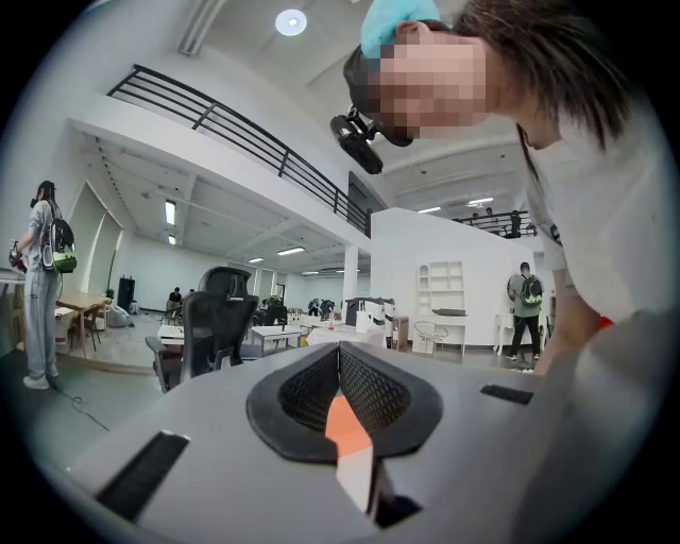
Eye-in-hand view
**Question:** In terms of distance to the camera, which is greater: point [209, 228] or point [223, 320]?
**Answer:** Point [209, 228] is the farther one.

**Question:** Which one is more in the foreground, point [423, 344] or point [475, 213]?
**Answer:** Point [423, 344] sits closer.

**Question:** Depth reading at point [325, 132]? No need to be exact.
**Answer:** Point [325, 132] sits about 3.3 m away.

**Question:** Checking: how far is point [318, 121] from my camera right now? No need to be exact.
**Answer:** About 3.0 m from the camera.

**Question:** Give me the range from the camera to point [367, 197]. No need to be exact.
**Answer:** Somewhere near 5.7 m.

